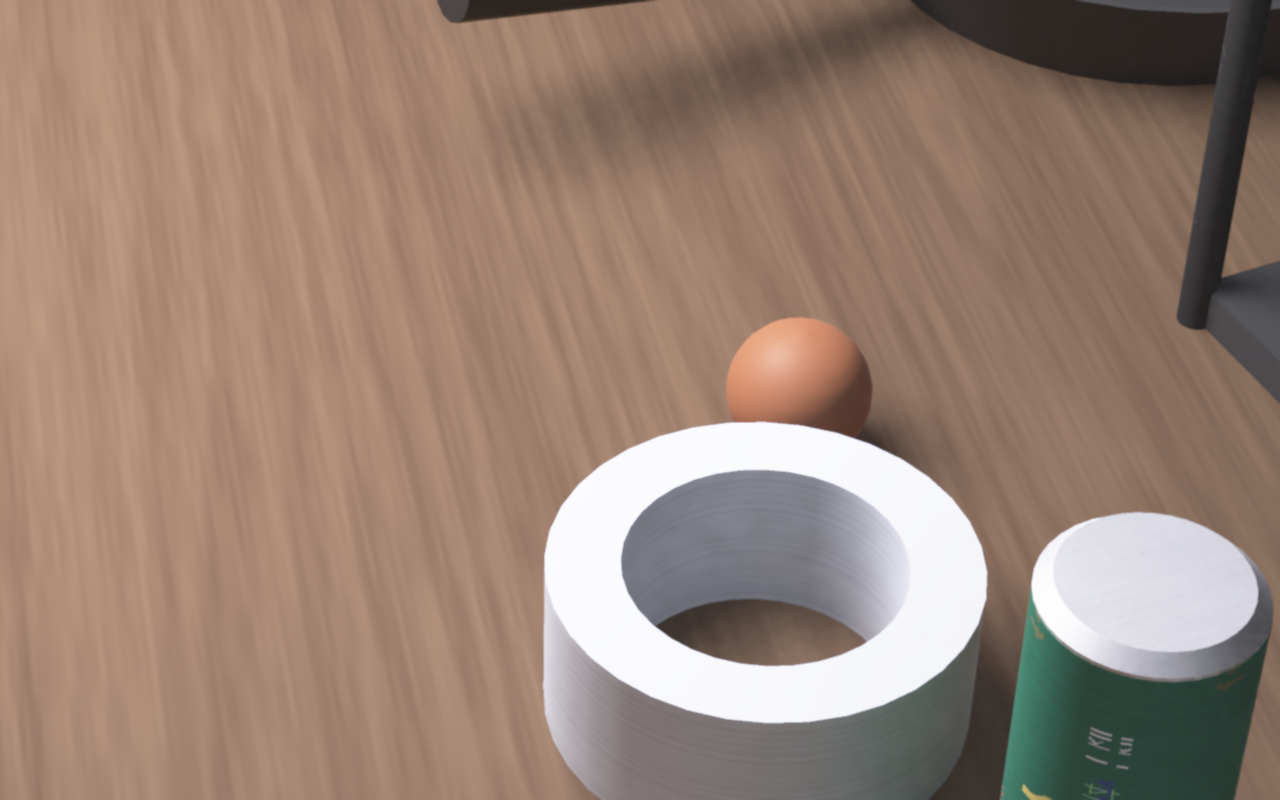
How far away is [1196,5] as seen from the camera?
110.7cm

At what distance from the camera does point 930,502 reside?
828 millimetres

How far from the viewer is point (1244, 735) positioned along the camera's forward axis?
69.2 centimetres

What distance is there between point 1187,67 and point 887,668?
0.359m

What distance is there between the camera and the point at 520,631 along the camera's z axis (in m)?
0.855

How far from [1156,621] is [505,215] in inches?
15.15

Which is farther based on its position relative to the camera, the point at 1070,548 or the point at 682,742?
the point at 682,742

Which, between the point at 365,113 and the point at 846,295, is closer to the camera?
the point at 846,295

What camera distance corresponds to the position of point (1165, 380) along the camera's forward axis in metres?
0.948

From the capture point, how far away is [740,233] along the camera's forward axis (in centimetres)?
100.1

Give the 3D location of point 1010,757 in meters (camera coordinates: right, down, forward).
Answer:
(0.085, 0.082, 0.712)

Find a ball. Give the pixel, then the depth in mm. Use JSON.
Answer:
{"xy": [800, 378], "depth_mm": 884}

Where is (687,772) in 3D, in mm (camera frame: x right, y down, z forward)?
(12, 94, 780)

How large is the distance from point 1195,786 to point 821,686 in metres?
0.118

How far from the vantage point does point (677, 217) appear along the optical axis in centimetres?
100.7

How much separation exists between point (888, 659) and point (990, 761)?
2.31 inches

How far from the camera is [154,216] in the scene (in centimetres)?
100.0

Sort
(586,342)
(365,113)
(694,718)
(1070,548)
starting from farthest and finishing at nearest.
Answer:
(365,113) → (586,342) → (694,718) → (1070,548)
